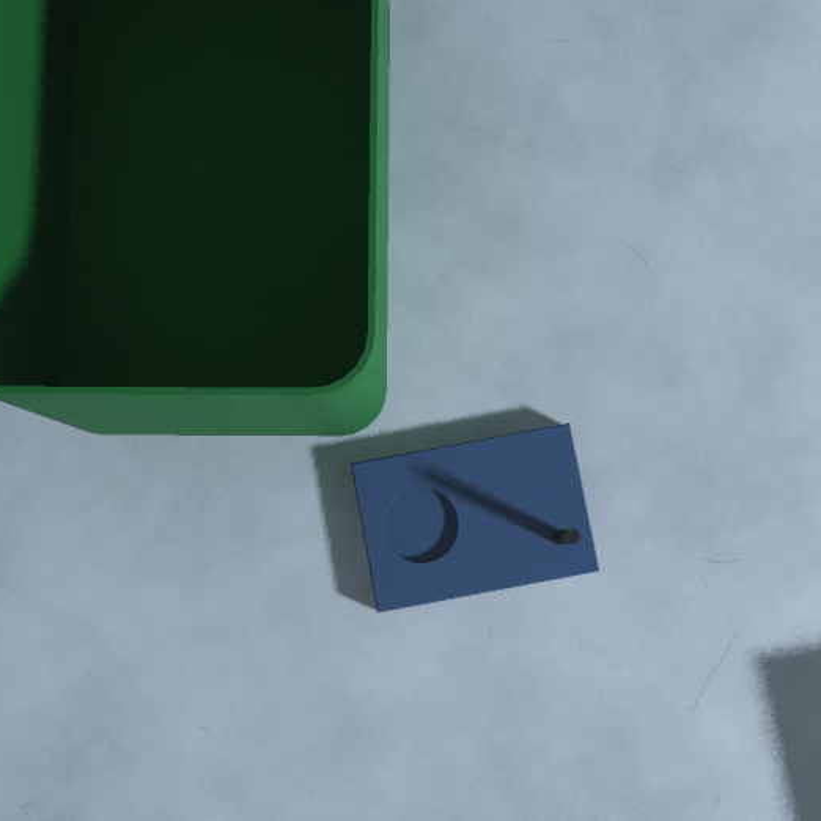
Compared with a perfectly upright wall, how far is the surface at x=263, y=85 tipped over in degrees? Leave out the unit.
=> 90
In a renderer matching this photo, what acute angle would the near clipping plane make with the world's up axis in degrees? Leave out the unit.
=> 84
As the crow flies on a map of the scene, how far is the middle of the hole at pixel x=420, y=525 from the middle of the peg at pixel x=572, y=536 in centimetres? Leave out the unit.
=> 4
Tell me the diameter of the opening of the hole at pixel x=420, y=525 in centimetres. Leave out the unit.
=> 2
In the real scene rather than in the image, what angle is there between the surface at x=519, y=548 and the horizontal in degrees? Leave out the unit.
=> 0
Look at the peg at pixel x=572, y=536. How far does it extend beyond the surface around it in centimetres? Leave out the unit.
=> 3
